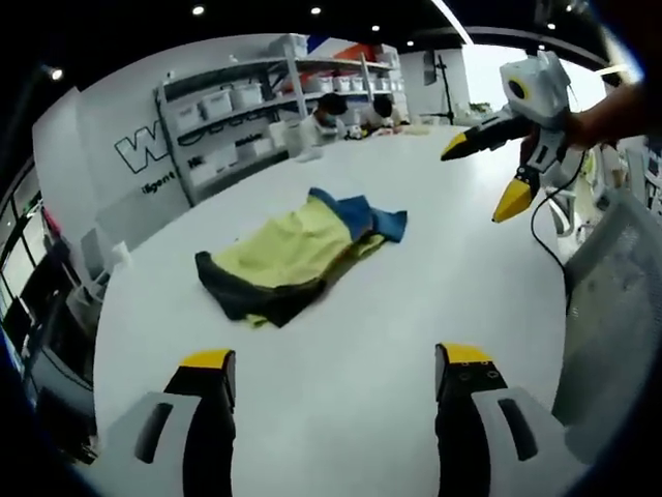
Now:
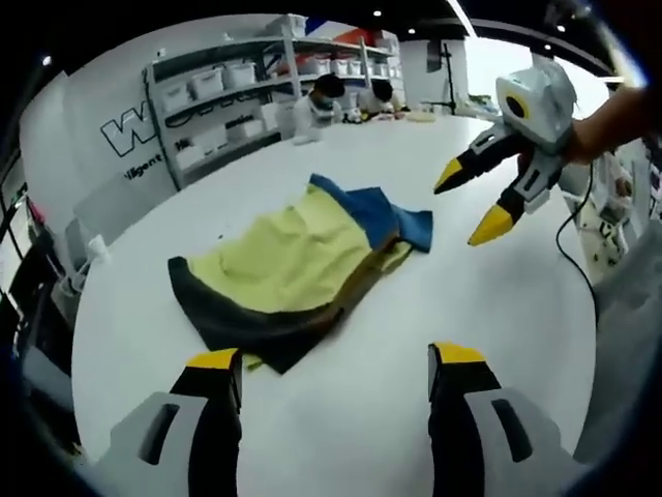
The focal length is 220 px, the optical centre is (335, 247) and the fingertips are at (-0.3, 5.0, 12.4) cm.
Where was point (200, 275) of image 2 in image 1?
[221, 265]
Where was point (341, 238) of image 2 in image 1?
[329, 234]
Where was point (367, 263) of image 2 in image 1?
[346, 251]
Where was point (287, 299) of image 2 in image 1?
[286, 277]
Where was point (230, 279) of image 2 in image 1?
[244, 266]
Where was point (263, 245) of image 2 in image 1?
[270, 241]
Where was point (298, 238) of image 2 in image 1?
[295, 236]
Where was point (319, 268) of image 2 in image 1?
[310, 255]
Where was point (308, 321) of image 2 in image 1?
[298, 288]
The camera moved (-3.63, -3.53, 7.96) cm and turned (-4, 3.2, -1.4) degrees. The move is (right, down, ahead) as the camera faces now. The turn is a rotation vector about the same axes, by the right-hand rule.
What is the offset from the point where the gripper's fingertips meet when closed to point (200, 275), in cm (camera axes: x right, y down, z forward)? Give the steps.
In image 1: (221, 265)
Lens distortion: too large to triangulate
Depth by eye ≈ 24.1 cm
Right of the camera ≈ -17.3 cm
Down from the camera ≈ 3.6 cm
Offset = (right, down, depth) − fingertips = (-17.3, 3.6, 24.1) − (-0.3, 5.0, 12.4) = (-17.0, -1.4, 11.7) cm
Would closing now pinch that exact spot? no
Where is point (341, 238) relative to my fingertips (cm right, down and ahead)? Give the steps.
In image 1: (329, 234)
Lens distortion: small
Without the rotation = (329, 234) rotated by (4, -3.2, 1.4) degrees = (317, 218)
Parallax in x = 317 − 341 = -24 px
Pixels from centre = 317 − 335 = -18 px
Depth = (focal length × move right − pixels from centre × move ahead) / parallax = (220 × (-3.63) − (-18) × 7.96) / (-24) = (-798.6 − (-143.28)) / (-24) = -655.32 / (-24) = 27.3 cm
Right of the camera = (x − centre x) × depth / focal length = (341 − 335) × 27.3 / 220 = 0.7 cm
Down from the camera = (y − centre y) × depth / focal length = (238 − 247) × 27.3 / 220 = -1.1 cm
Offset = (right, down, depth) − fingertips = (0.7, -1.1, 27.3) − (-0.3, 5.0, 12.4) = (1.0, -6.1, 14.9) cm
Would closing now pinch that exact spot? no
